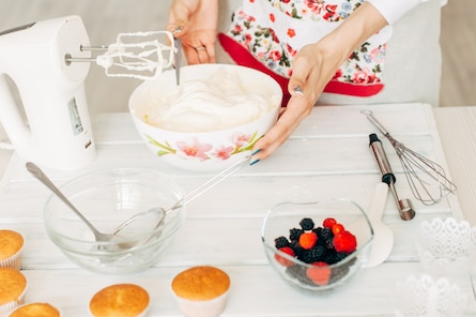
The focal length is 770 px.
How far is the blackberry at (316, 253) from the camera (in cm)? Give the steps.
Edges: (305, 252), (326, 252)
True size parallel to the image plane ≈ 3.1 cm
Size in the image = 326 - 305 = 21 px
Depth = focal length · true size / size in the image = 770 · 3.1 / 21 = 113.7 cm
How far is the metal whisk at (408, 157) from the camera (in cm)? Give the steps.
Edges: (370, 110), (435, 204)
True size parallel to the image plane ≈ 21.3 cm
Size in the image = √((435 - 370)² + (204 - 110)²) = 114 px
Depth = focal length · true size / size in the image = 770 · 21.3 / 114 = 143.9 cm
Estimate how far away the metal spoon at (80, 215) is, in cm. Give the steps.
Edges: (24, 165), (163, 218)
True size parallel to the image plane ≈ 24.7 cm
Size in the image = √((163 - 24)² + (218 - 165)²) = 149 px
Depth = focal length · true size / size in the image = 770 · 24.7 / 149 = 127.6 cm
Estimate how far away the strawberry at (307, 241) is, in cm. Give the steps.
Edges: (298, 240), (317, 240)
True size parallel to the image plane ≈ 2.9 cm
Size in the image = 317 - 298 = 19 px
Depth = focal length · true size / size in the image = 770 · 2.9 / 19 = 117.5 cm
